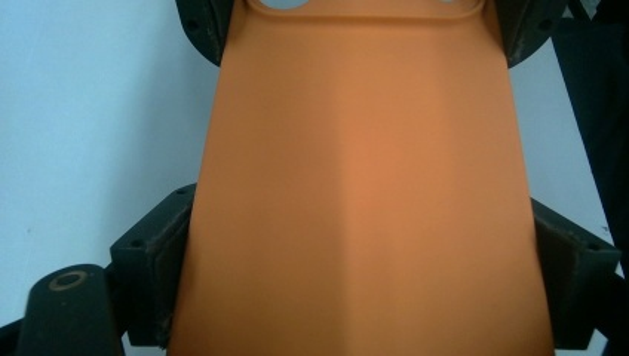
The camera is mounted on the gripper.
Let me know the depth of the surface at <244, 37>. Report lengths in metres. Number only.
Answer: 0.085
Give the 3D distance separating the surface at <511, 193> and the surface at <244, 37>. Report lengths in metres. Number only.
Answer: 0.074
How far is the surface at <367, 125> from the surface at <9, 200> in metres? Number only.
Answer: 0.177
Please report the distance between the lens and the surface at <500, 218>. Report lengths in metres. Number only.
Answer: 0.065
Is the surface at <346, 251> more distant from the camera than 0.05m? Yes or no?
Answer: Yes
